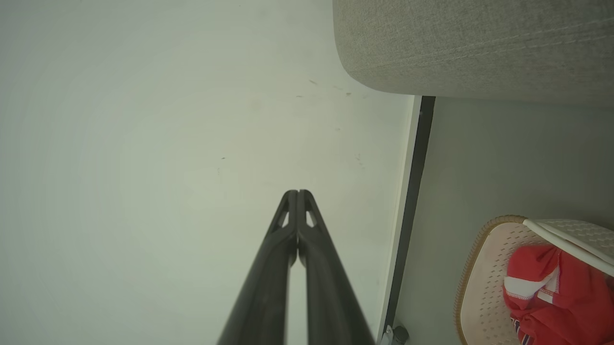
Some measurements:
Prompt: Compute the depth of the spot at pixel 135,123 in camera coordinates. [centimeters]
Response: 56.3

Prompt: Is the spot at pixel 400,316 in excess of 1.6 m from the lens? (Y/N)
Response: N.

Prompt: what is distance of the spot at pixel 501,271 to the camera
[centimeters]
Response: 41.7

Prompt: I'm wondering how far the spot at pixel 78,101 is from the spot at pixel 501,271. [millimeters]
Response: 953

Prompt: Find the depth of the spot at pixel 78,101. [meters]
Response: 0.519

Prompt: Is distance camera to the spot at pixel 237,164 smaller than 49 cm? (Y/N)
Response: N.

